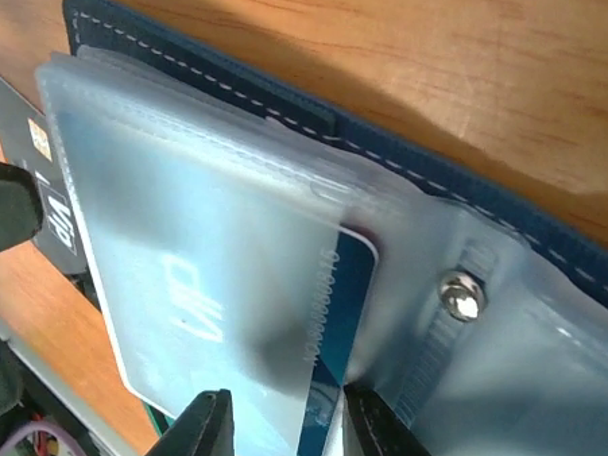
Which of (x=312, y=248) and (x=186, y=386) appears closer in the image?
(x=312, y=248)

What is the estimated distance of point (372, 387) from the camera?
0.267ft

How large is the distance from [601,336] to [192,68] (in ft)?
0.203

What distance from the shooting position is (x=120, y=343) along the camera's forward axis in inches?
4.56

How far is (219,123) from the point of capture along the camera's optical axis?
0.068 metres

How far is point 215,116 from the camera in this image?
0.069 m

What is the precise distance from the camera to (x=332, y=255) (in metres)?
0.068

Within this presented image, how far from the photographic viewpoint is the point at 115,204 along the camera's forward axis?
0.279ft

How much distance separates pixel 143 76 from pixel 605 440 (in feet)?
0.255

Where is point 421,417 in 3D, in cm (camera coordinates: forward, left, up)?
(7.8, -1.7, -2.8)

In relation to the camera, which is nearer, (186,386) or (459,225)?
(459,225)

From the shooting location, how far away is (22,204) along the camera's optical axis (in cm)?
11.5

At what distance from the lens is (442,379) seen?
7.0 centimetres

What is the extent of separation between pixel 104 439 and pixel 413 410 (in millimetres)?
343

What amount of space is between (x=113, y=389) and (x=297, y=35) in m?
0.232

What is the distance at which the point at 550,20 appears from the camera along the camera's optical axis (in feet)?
0.155

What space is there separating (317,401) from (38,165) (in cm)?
11.0

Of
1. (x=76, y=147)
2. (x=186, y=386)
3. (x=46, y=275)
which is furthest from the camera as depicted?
(x=46, y=275)

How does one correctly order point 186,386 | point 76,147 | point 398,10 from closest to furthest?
point 398,10 < point 76,147 < point 186,386

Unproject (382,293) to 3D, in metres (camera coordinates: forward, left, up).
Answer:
(0.068, -0.010, -0.008)

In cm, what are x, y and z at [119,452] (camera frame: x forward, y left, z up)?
(35.0, 12.4, -15.1)

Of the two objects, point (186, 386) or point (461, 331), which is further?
point (186, 386)
